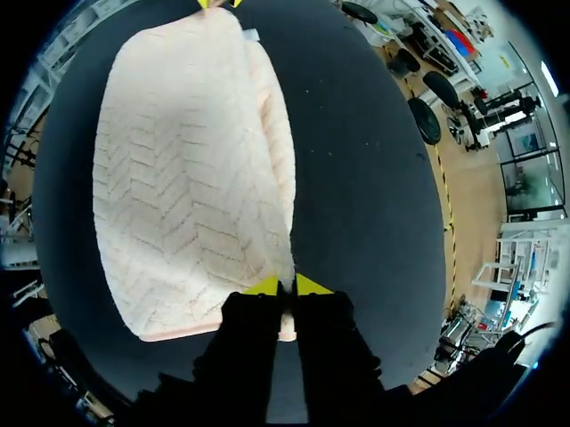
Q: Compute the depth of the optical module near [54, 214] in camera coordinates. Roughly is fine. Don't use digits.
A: Not visible.
Q: Locate the towel with one point.
A: [187, 178]
Q: Tell which is farther away: pixel [244, 206] or pixel [389, 349].
A: Pixel [389, 349].
